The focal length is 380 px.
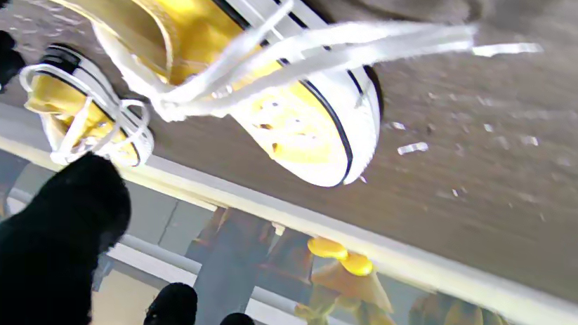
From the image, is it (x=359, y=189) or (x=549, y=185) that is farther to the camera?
(x=359, y=189)

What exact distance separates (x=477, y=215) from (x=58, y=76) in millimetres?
412

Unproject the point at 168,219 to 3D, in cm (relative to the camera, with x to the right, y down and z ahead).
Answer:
(-19.0, 9.0, 58.0)

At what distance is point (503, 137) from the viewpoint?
0.260 meters

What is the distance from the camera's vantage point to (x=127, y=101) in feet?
1.276

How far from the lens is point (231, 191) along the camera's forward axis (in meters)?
0.585

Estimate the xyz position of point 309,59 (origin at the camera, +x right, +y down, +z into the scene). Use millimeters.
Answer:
(8, -48, 189)

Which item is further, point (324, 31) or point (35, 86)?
point (35, 86)

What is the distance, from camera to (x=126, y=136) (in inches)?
16.39

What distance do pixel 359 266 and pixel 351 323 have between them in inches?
3.01

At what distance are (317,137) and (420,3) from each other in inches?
3.55

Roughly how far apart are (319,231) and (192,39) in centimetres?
42.8

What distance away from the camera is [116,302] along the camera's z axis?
534mm

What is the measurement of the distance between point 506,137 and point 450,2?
0.376ft

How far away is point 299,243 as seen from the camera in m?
0.563

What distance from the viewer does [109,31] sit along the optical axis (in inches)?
6.74

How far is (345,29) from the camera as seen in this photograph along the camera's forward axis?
19.6 centimetres

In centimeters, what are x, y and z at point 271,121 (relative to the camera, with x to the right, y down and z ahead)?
(-1.2, -2.5, 23.6)

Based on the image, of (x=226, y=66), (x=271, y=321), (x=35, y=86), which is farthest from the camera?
(x=271, y=321)

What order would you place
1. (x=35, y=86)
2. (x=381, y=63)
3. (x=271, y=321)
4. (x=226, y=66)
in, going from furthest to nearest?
1. (x=271, y=321)
2. (x=35, y=86)
3. (x=381, y=63)
4. (x=226, y=66)

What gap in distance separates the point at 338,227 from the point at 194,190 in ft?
0.741

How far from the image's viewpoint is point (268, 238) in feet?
1.858
